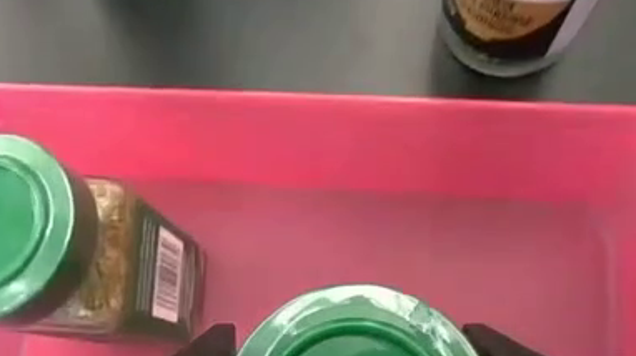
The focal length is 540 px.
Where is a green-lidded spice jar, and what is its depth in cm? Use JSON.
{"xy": [32, 248], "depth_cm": 11.8}
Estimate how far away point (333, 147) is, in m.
0.193
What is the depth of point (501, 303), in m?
0.212
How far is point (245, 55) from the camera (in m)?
0.251
